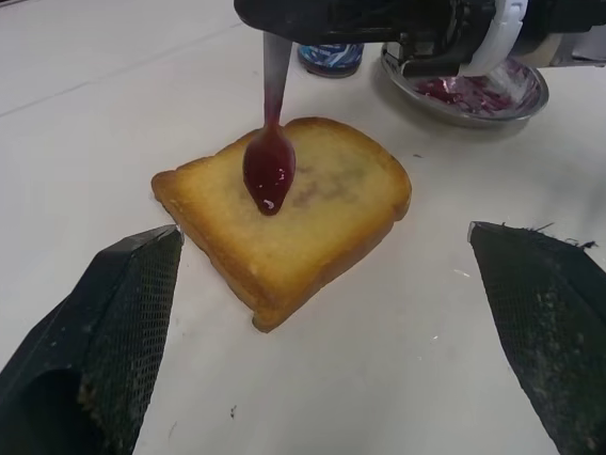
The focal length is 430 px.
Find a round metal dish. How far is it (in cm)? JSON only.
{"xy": [517, 81], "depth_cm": 34.7}
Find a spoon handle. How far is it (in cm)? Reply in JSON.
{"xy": [275, 46], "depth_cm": 19.6}
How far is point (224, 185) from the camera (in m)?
0.238
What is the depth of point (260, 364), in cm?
19.6
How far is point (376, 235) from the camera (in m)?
0.234
